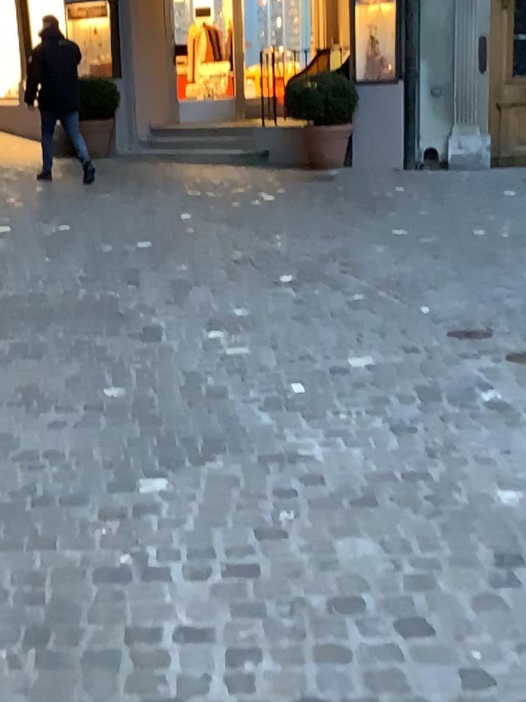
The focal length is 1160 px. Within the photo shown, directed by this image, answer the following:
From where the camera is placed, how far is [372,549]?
10.2 feet

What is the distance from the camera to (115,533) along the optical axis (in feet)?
10.4

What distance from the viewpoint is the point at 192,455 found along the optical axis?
377 cm

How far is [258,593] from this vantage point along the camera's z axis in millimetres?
2846

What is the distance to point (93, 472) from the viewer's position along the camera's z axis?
3.61m

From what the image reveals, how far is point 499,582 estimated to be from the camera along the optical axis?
292 cm

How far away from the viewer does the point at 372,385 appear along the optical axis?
4.56 metres
